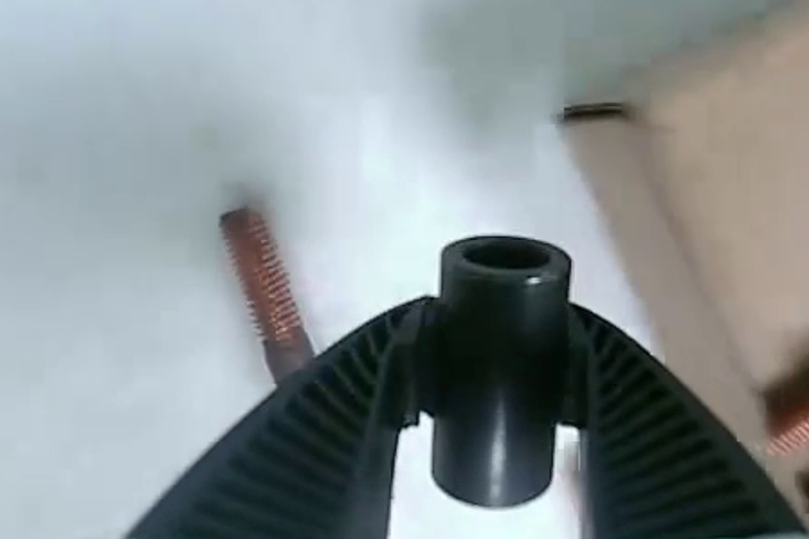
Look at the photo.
<question>how big is the black sleeve at (503, 401) lengthwise</question>
<answer>about 0.044 m</answer>
<question>How wide does the black sleeve at (503, 401) measure?</question>
<answer>about 0.023 m</answer>
